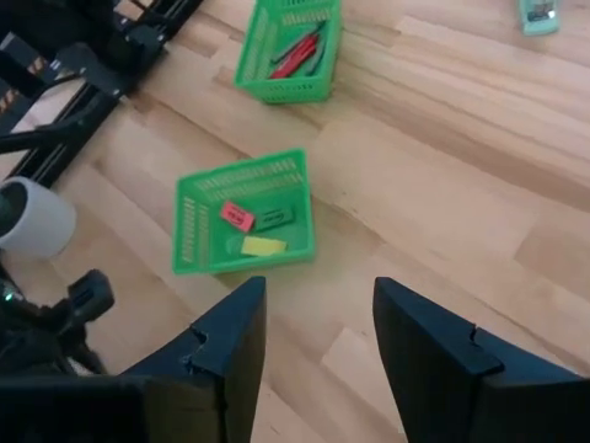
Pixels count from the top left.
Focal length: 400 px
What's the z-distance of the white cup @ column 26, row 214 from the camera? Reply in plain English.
About 49.0 centimetres from the camera.
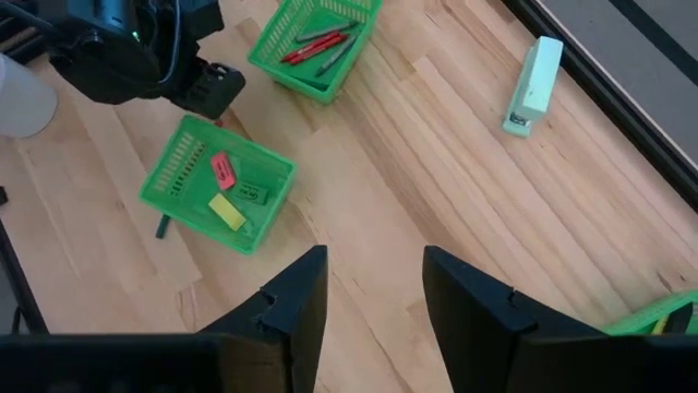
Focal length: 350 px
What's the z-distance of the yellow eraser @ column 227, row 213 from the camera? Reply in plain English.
About 43.6 centimetres from the camera.
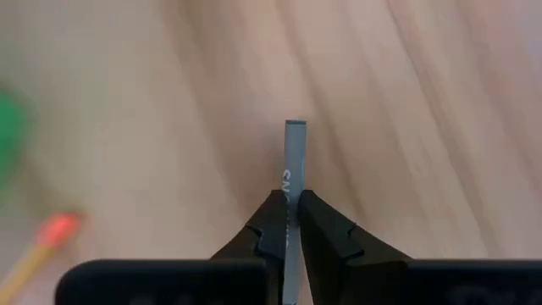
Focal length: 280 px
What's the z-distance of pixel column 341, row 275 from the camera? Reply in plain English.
About 6.2 centimetres from the camera.
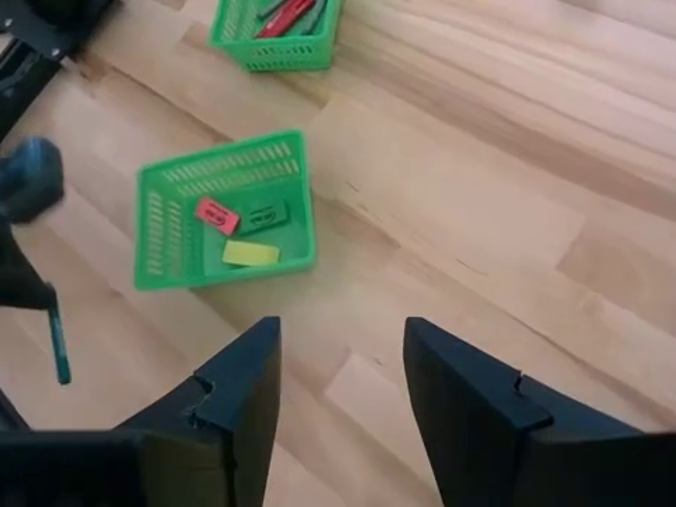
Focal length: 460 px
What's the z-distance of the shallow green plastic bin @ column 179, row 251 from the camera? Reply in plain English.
About 41.3 centimetres from the camera.
